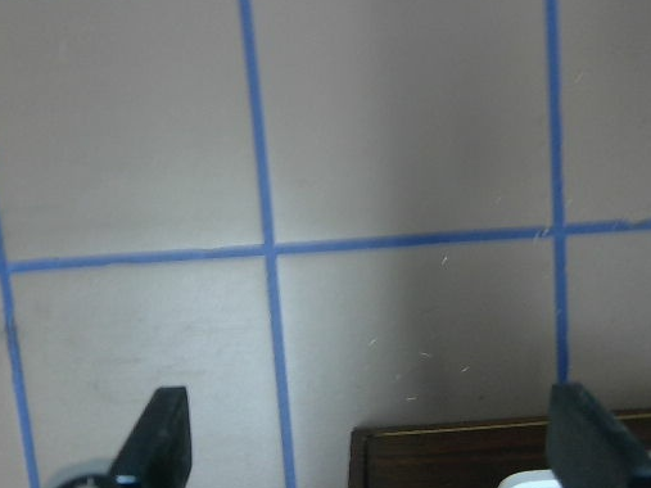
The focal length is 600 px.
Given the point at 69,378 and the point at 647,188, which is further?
the point at 69,378

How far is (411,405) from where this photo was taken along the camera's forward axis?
1.690 ft

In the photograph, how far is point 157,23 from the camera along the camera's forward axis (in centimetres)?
48.7

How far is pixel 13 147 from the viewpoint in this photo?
50.8 cm

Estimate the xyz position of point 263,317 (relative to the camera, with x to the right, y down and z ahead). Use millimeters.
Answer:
(-53, 63, 514)

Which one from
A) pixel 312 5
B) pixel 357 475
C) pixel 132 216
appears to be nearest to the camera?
pixel 357 475

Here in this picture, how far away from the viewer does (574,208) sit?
48.5 cm

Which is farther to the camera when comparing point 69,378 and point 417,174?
point 69,378

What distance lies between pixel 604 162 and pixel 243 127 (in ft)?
0.96

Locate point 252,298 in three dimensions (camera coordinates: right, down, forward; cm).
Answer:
(-6.2, 4.7, 51.2)

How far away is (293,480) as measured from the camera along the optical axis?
53.1cm

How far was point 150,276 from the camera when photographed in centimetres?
51.5

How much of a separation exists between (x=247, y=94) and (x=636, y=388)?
0.41 meters

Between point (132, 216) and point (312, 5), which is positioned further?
point (132, 216)

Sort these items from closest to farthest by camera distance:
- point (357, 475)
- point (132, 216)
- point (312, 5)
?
point (357, 475) → point (312, 5) → point (132, 216)

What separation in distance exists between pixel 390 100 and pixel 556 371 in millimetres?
264

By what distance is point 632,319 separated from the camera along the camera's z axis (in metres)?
0.49

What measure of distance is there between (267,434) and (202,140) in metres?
0.26

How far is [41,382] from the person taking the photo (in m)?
0.54

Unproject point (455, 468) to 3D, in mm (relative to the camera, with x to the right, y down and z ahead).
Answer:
(97, 168, 449)

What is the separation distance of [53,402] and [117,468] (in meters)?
0.48

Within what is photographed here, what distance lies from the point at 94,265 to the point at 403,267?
0.869 ft

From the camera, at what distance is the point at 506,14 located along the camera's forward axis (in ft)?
1.54
